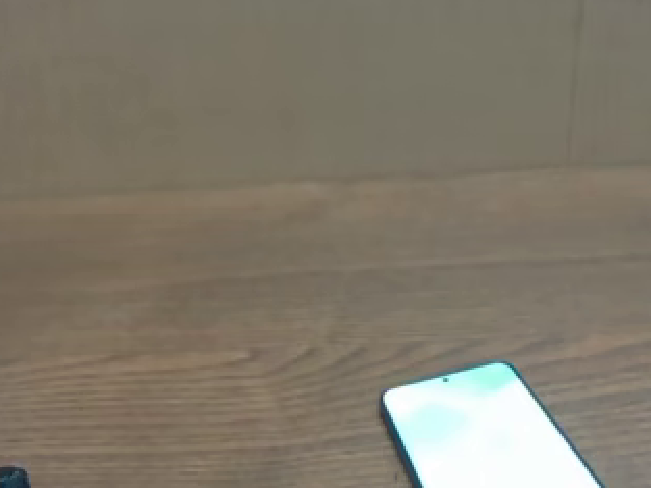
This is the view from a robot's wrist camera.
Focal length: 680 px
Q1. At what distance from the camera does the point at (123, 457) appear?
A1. I'd say 34.0 cm.

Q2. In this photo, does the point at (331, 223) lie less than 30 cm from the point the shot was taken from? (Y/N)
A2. N

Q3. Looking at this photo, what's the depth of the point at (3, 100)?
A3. Roughly 61.6 cm.

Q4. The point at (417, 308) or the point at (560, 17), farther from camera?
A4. the point at (560, 17)

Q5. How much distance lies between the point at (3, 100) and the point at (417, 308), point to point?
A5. Just about 42.4 cm.

